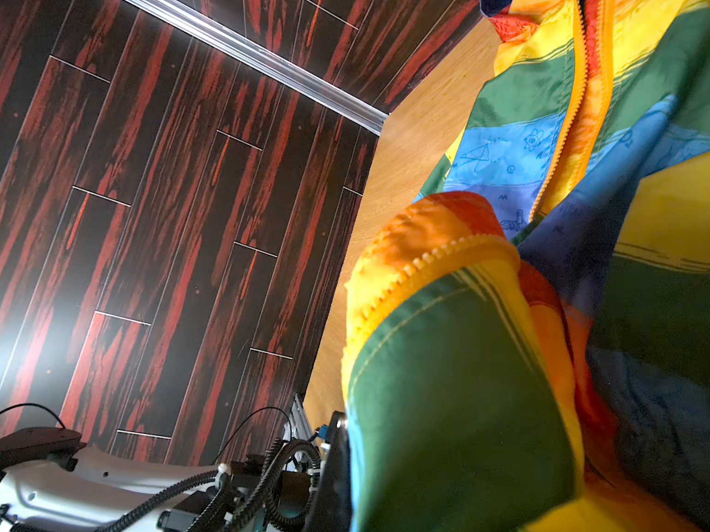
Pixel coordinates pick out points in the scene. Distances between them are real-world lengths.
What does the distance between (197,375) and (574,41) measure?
84.6 centimetres

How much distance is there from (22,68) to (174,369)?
2.192 ft

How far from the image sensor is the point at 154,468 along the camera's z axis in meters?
0.412

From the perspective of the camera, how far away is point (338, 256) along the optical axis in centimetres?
85.1

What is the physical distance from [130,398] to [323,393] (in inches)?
17.69

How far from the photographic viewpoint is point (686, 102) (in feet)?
0.552

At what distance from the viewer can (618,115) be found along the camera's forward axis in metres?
0.202

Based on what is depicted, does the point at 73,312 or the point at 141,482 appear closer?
the point at 141,482

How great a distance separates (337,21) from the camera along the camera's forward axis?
23.44 inches

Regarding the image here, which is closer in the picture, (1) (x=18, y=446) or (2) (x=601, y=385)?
(2) (x=601, y=385)

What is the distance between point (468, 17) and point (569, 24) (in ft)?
1.066

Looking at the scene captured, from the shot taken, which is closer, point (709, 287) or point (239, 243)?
point (709, 287)

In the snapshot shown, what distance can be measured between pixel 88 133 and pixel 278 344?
61.4 cm

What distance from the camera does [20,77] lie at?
623 millimetres

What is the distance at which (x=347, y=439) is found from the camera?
0.276ft

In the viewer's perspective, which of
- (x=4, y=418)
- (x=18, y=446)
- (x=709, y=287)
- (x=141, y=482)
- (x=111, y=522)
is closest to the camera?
(x=709, y=287)

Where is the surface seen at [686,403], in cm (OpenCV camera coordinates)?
(13.6, 5.3, 12.8)

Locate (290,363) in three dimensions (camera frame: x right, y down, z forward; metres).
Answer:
(-0.168, 0.242, 0.810)

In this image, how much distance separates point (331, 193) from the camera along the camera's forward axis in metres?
0.844

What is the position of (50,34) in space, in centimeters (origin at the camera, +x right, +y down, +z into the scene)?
(-63.9, -45.5, 63.9)

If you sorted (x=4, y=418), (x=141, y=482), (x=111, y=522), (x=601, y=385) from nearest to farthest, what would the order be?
1. (x=601, y=385)
2. (x=111, y=522)
3. (x=141, y=482)
4. (x=4, y=418)

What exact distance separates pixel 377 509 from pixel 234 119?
84.6 cm

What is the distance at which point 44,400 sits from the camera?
640 millimetres
